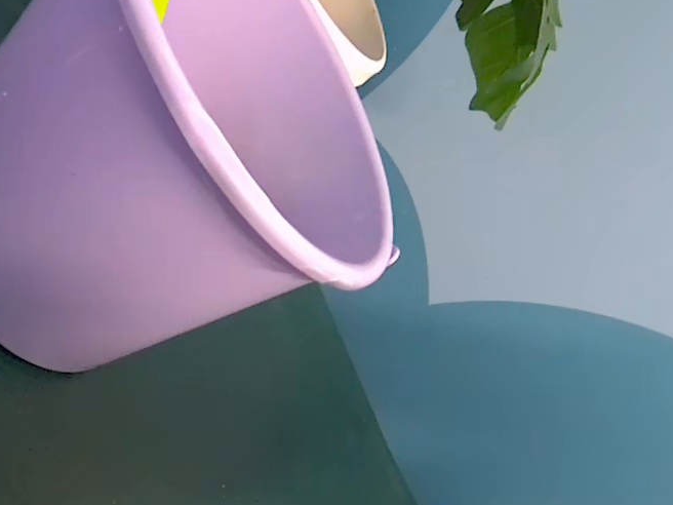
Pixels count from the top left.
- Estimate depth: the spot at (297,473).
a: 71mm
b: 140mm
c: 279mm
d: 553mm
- d
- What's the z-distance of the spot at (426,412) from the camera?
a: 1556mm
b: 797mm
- b
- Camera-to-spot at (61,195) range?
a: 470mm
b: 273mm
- b
